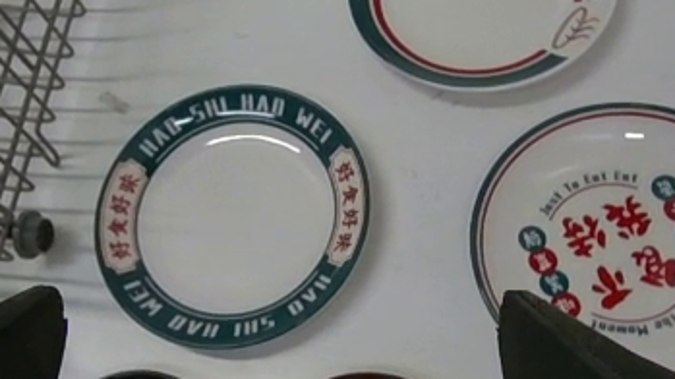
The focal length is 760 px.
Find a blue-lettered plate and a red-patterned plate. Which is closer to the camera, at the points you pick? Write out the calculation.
Blue-lettered plate: at (236, 221), depth: about 54.4 cm
Red-patterned plate: at (639, 242), depth: about 48.7 cm
Depths: 48.7 < 54.4
Closer to the camera: red-patterned plate
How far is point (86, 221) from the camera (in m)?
0.572
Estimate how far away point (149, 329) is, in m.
0.514
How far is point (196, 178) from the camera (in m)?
0.562
